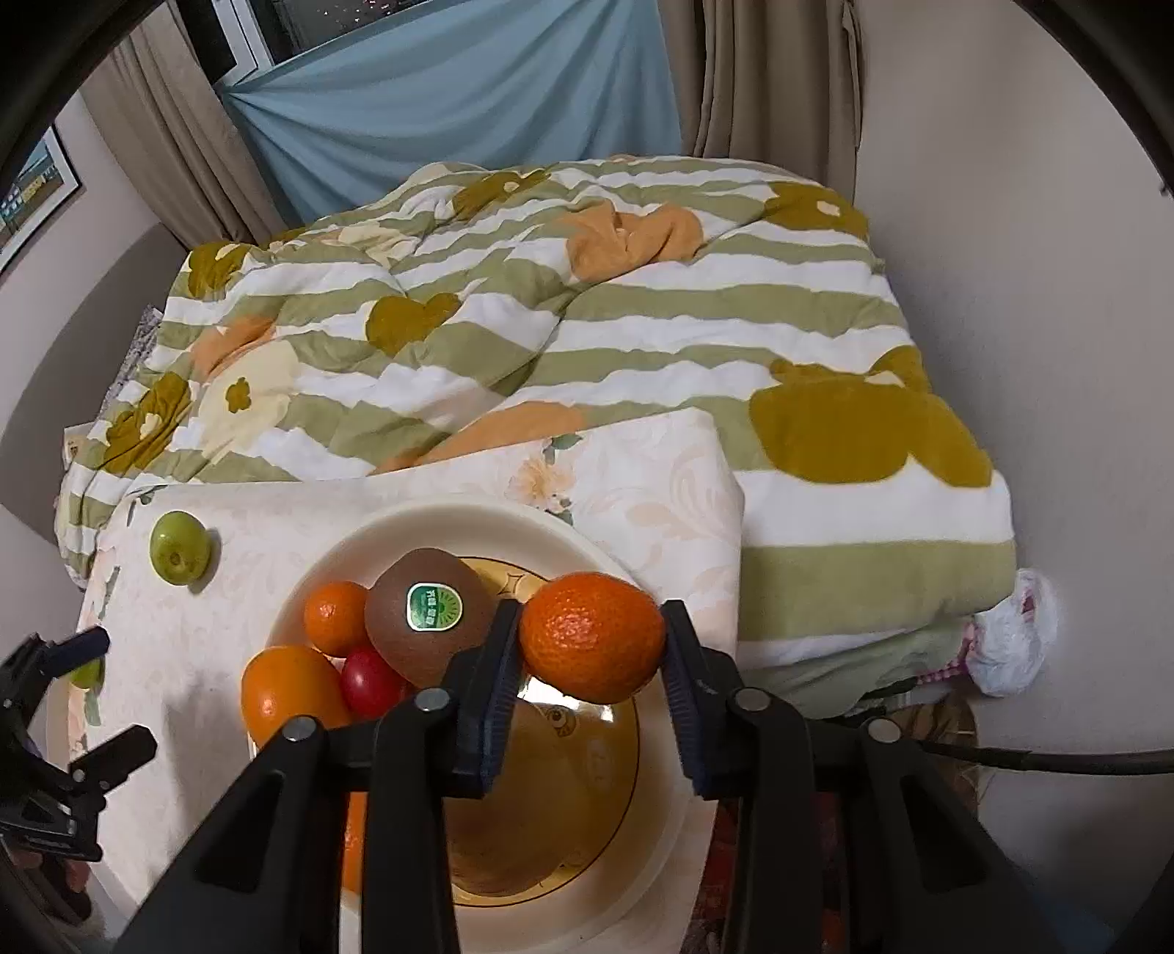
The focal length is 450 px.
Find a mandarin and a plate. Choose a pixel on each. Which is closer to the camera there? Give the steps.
Mandarin: at (588, 630), depth ≈ 9.9 cm
Plate: at (523, 544), depth ≈ 18.6 cm
Depths: 9.9 < 18.6
Closer: mandarin
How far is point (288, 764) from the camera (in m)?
0.053
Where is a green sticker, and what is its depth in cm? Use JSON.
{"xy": [434, 604], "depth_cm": 15.4}
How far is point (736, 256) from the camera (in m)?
0.559
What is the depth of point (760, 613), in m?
0.319
